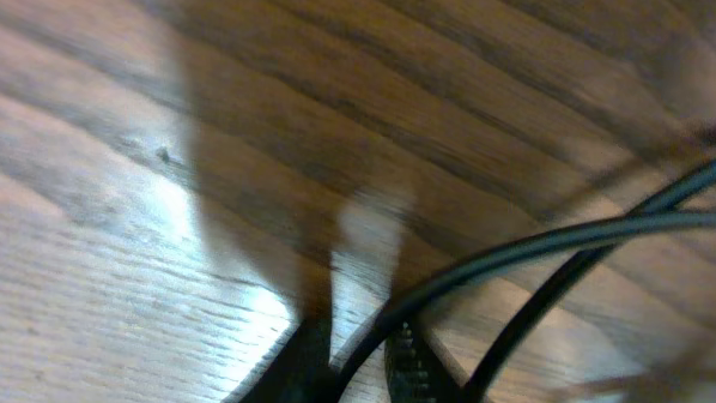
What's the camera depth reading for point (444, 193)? about 80mm
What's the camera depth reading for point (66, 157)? about 71mm
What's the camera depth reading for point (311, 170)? about 76mm
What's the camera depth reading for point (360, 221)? about 82mm
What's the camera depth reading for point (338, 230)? about 83mm
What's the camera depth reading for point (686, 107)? about 76mm
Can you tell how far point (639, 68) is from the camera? about 71mm
